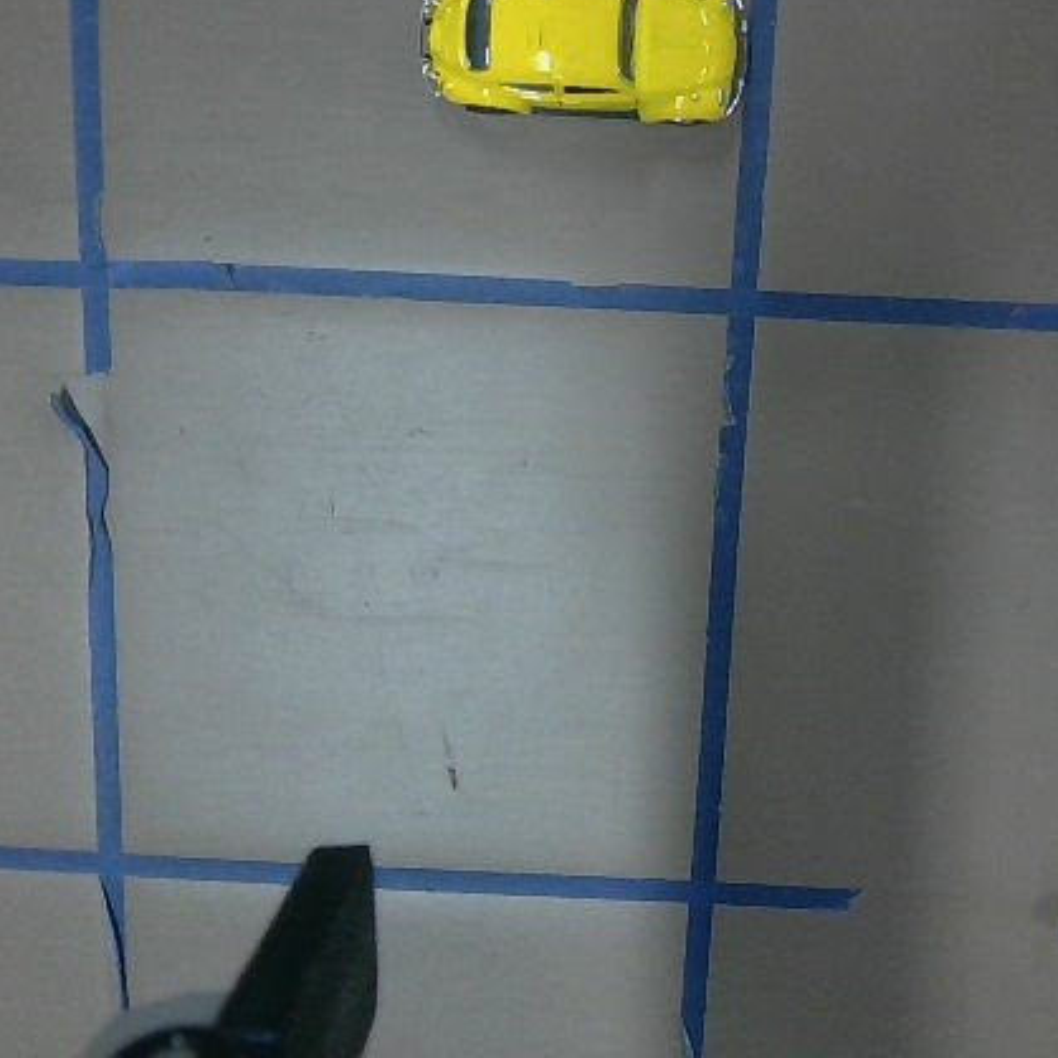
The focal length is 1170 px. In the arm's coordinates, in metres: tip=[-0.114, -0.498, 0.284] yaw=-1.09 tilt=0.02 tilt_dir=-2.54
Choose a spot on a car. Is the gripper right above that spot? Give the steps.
Car: pixel (515, 39)
Spot straight below the gripper: (668, 504)
Offset right in the image ≈ -0.050 m
Offset up in the image ≈ 0.166 m
Image right, in the arm's axes = (cos(yaw), sin(yaw)) = (cos(-1.09), sin(-1.09)) = (0.462, -0.887)
Image up, in the arm's axes = (-sin(yaw), cos(yaw)) = (0.887, 0.462)
Move = offset right * image right + offset up * image up = -0.050 * (0.462, -0.887) + 0.166 * (0.887, 0.462) = (0.124, 0.121) m
New position = tip + move = (-0.114, -0.498) + (0.124, 0.121) = (0.010, -0.377) m
Length of the move = sqrt(0.124^2 + 0.121^2) = 0.173 m
Lined up (within 0.02 m)? 0.173 >= 0.02, so no
